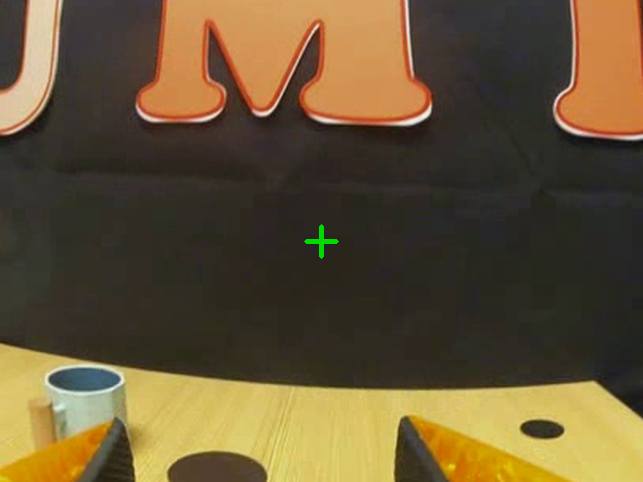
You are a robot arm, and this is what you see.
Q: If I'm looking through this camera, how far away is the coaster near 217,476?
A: I'd estimate 0.402 meters.
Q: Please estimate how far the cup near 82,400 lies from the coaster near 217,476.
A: Estimated: 0.141 meters.
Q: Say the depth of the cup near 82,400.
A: Estimated at 0.372 meters.
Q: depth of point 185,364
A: It's 0.650 meters away.
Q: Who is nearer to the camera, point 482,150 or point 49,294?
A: The closer one is point 482,150.
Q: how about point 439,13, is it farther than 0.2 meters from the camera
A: Yes.
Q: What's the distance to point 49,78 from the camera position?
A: Roughly 0.594 meters.
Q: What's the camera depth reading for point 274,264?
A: Maybe 0.603 meters.
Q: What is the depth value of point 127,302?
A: Maybe 0.642 meters.
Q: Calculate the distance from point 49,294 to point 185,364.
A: About 0.235 meters.
